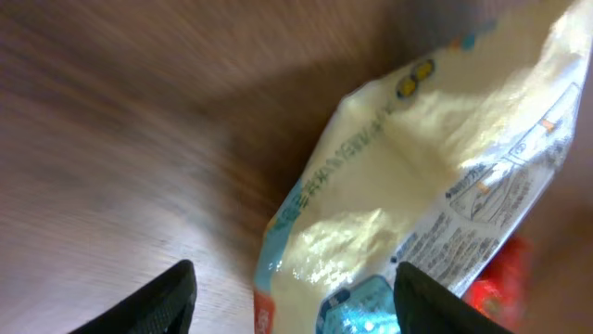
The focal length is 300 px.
Q: The distance from the gripper fingertips to the snack bag at <437, 158> is what? Tell me briefly.
A: The distance separating the snack bag at <437, 158> from the fingertips is 74 millimeters.
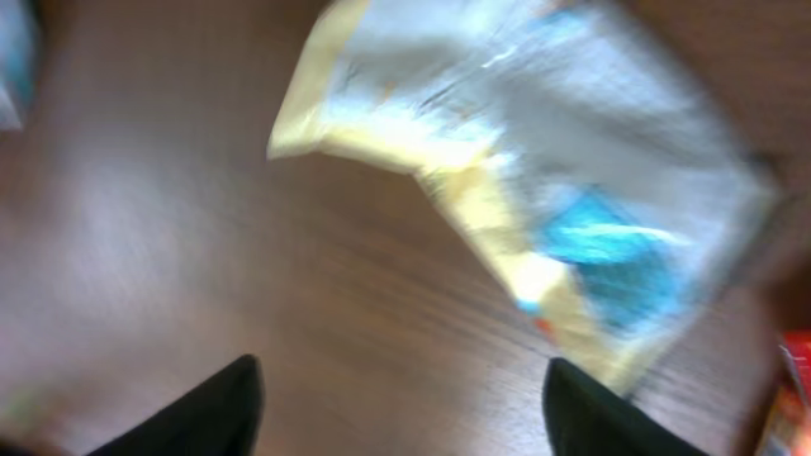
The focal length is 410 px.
Q: The distance from the gripper fingertips to the snack bag at <513, 99> is what? Tell me briefly.
A: The distance separating the snack bag at <513, 99> from the fingertips is 158 millimeters.
